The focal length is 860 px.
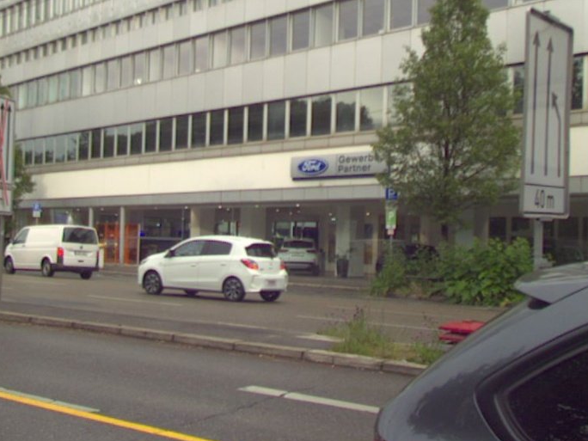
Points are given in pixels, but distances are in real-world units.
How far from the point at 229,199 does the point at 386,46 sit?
9.99 m

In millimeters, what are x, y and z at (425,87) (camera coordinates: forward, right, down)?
(25805, 3827, -3813)

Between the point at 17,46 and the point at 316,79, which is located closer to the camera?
the point at 316,79

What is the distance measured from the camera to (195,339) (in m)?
10.5

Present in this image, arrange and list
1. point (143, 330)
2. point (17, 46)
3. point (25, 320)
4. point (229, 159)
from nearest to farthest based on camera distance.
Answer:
point (143, 330)
point (25, 320)
point (229, 159)
point (17, 46)

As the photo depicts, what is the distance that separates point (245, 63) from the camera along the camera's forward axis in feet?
121

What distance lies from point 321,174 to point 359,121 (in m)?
2.38

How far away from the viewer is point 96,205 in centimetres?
4461

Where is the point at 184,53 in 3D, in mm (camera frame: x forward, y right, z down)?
(42323, -5508, -8100)

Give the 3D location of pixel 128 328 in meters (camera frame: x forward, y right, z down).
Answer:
(11.45, -2.24, 1.42)

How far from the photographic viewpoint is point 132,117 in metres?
42.5

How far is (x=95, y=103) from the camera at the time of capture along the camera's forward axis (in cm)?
4500

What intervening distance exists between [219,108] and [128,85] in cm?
1295

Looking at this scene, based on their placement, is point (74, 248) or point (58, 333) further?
point (74, 248)

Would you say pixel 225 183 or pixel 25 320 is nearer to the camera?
pixel 25 320

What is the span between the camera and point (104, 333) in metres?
11.5

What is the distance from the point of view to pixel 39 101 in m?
53.1

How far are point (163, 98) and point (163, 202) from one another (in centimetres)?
490

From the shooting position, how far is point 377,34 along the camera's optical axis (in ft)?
123

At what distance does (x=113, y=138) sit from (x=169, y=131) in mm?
5304

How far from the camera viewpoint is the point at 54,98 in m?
48.3

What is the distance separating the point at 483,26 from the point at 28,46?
4055cm

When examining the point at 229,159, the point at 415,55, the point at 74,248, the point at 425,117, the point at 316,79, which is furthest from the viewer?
the point at 229,159
